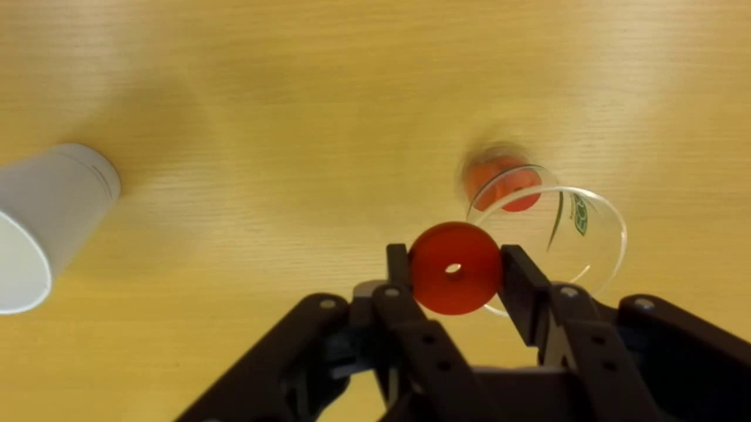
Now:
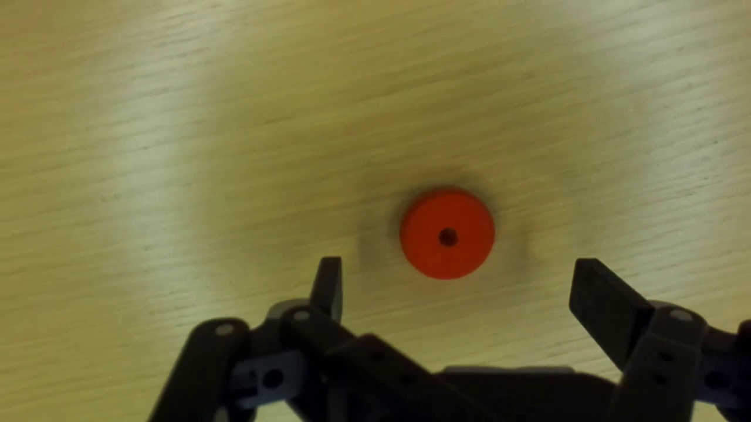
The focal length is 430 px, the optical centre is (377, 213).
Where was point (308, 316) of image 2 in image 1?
on the gripper
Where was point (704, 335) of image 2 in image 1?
on the gripper
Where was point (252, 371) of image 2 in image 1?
on the gripper
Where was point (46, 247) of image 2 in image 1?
out of view
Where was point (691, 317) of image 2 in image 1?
on the gripper
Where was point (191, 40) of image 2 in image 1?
out of view
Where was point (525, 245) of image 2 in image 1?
out of view
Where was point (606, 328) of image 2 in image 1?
on the gripper
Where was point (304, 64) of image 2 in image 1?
out of view
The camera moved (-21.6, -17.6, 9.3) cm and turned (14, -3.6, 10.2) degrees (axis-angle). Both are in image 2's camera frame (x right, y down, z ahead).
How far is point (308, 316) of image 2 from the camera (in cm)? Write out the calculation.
Match in image 1: it moves with the camera, so can't triangulate
Depth by eye ≈ 11.4 cm
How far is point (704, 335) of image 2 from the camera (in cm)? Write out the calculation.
Match in image 1: it moves with the camera, so can't triangulate
Depth by eye ≈ 11.0 cm
